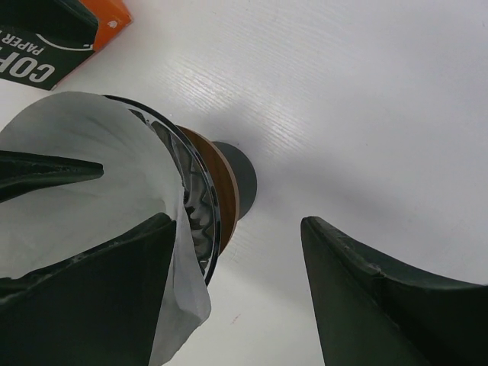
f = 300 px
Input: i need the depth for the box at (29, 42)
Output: 276 millimetres
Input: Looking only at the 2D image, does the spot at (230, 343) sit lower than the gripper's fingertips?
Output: yes
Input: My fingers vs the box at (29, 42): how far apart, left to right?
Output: left: 197 millimetres
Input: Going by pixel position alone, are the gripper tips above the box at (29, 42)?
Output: no
